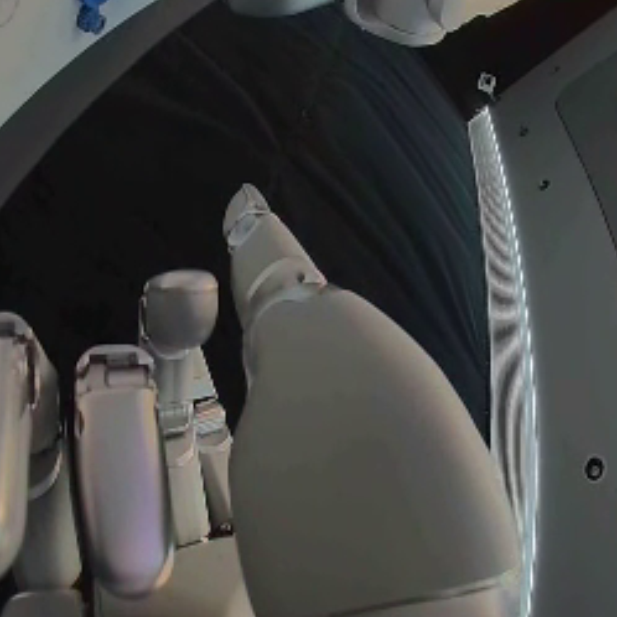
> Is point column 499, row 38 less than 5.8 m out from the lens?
yes
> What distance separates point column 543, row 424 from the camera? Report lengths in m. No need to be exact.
1.2 m
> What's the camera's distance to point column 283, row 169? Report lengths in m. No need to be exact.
1.0 m
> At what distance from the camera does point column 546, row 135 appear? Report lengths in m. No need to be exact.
2.1 m
